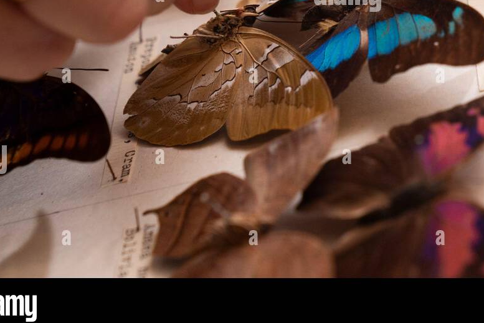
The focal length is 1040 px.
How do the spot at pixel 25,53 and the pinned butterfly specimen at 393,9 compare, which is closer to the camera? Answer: spot at pixel 25,53
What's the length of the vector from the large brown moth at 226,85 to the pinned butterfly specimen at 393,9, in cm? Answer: 4.5
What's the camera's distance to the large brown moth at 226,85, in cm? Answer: 25.3
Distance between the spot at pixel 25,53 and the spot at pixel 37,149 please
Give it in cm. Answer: 4.6
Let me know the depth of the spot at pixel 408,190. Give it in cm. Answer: 22.4
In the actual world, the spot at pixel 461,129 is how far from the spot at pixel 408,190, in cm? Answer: 2.0
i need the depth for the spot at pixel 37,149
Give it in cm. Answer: 25.7
